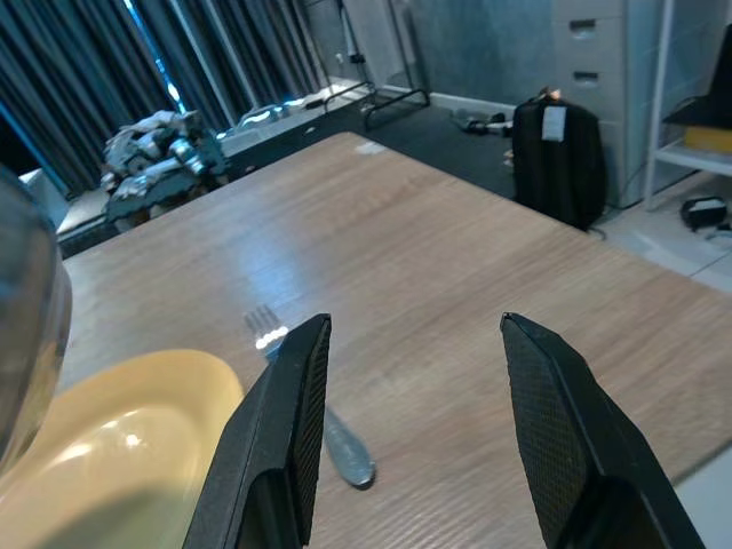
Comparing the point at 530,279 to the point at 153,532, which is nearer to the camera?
the point at 153,532

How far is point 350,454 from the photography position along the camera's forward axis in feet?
0.755

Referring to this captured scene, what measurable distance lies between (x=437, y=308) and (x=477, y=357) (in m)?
0.054

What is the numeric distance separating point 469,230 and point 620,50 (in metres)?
1.160

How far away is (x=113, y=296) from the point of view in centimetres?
49.4

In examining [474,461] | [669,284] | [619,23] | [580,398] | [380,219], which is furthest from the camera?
[619,23]

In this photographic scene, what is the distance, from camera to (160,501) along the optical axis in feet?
0.767

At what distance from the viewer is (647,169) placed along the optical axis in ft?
4.492

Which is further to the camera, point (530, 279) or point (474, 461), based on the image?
point (530, 279)

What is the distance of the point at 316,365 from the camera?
8.7 centimetres

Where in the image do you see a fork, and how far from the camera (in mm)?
(349,453), 231 mm

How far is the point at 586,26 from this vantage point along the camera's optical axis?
4.156 ft

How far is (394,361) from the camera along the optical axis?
27.6 centimetres

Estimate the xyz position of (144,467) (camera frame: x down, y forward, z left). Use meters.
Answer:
(0.112, 0.260, 0.126)

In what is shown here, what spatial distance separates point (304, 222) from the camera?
494mm

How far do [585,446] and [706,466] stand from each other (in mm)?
162

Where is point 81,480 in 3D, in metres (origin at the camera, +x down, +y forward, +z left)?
(0.124, 0.270, 0.168)

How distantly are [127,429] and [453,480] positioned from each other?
210mm
